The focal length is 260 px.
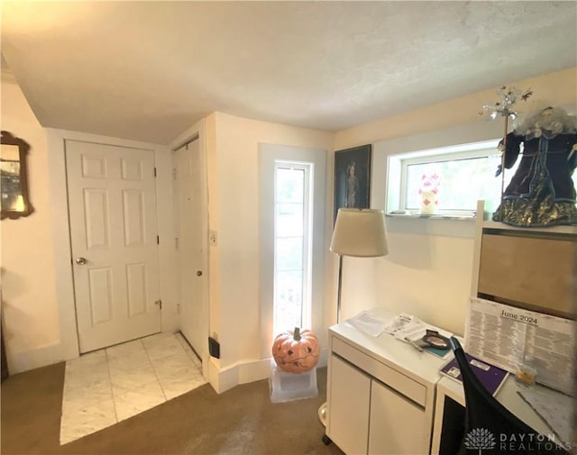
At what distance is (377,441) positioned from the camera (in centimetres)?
128

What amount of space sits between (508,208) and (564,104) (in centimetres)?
57

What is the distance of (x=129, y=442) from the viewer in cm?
152

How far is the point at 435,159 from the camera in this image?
66.9 inches

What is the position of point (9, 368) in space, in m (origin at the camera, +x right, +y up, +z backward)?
(-2.24, -1.14, -2.09)

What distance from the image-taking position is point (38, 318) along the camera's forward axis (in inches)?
86.5

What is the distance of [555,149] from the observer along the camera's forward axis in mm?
997

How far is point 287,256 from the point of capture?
2.17 m

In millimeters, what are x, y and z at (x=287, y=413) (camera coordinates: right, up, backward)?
(-9, -1260, -1765)

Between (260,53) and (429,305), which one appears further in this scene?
(429,305)

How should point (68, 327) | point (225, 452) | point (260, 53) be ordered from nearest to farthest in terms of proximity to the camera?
point (260, 53) < point (225, 452) < point (68, 327)

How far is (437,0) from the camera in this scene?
75 centimetres

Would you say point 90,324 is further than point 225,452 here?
Yes

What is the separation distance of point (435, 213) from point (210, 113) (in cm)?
163

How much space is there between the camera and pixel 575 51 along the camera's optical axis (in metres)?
1.01

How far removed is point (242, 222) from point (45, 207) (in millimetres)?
1708

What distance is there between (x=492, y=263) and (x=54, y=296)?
314cm

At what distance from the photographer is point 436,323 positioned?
1613 mm

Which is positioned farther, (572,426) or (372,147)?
(372,147)

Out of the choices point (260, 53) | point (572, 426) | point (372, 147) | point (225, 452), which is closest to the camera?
point (572, 426)

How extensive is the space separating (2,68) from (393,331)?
3089 millimetres

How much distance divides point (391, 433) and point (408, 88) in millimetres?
1709

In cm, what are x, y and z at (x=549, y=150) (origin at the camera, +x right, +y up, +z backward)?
(101, 30, -101)
